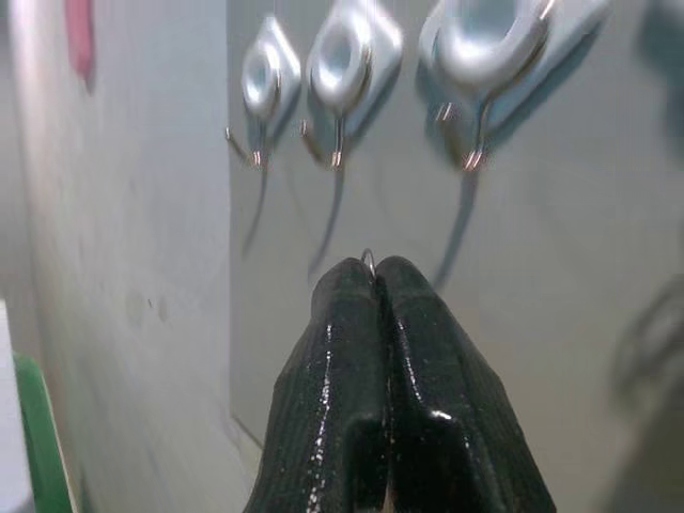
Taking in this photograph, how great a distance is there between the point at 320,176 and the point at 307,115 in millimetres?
28

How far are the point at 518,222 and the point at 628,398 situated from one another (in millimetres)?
47

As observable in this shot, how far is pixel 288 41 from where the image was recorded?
184mm

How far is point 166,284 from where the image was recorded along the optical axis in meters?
0.369

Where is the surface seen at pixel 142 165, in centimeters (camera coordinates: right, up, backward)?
(-18.3, 8.1, -40.0)

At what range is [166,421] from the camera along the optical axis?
40.4 cm

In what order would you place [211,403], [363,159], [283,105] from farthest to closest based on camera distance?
[211,403], [283,105], [363,159]

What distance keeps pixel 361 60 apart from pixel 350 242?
6.5 centimetres

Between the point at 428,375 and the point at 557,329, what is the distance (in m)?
0.061

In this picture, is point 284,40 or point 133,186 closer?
point 284,40

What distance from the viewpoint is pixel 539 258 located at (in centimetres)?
10.9

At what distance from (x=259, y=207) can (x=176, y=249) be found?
145 millimetres

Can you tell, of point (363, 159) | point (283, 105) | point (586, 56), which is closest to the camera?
point (586, 56)

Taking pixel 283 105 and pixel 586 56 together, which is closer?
pixel 586 56

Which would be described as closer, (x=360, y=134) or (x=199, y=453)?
(x=360, y=134)

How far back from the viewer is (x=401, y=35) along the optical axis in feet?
0.447

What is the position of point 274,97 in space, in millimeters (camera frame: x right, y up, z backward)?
(-30, 69, -194)

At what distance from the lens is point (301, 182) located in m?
0.191

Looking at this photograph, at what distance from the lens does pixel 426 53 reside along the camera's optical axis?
0.127 m

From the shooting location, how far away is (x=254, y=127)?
0.731 feet

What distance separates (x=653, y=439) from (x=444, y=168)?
0.276 feet

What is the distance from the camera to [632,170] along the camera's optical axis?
92mm

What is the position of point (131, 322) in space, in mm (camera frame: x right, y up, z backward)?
(-232, -78, -481)
